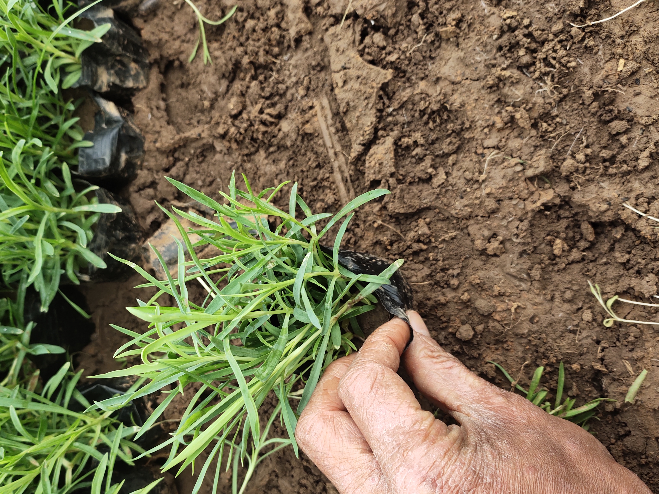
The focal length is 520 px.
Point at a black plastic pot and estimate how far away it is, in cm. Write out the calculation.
Pixel: (384, 293)
Opposite edges: (321, 246), (412, 308)
Size in pixels = sqrt((412 - 321)^2 + (308 - 246)^2) = 110 px
Physical size ≈ 4.7 cm
Distance = focal length * physical size / size in pixels = 520 * 4.7 / 110 = 22.2 cm
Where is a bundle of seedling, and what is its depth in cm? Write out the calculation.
Pixel: (251, 324)
Opposite edges: (165, 468), (374, 190)
Size in pixels = sqrt((374 - 165)^2 + (468 - 190)^2) = 348 px
Physical size ≈ 14.8 cm
Distance = focal length * physical size / size in pixels = 520 * 14.8 / 348 = 22.1 cm
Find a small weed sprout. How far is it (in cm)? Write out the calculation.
Pixel: (559, 398)
Opposite edges: (490, 363), (594, 416)
Size in pixels = sqrt((594 - 490)^2 + (416 - 363)^2) = 117 px
Physical size ≈ 5.1 cm
Distance = focal length * physical size / size in pixels = 520 * 5.1 / 117 = 22.7 cm
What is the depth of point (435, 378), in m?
0.206
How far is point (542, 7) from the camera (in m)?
0.225
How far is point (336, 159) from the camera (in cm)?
26.5
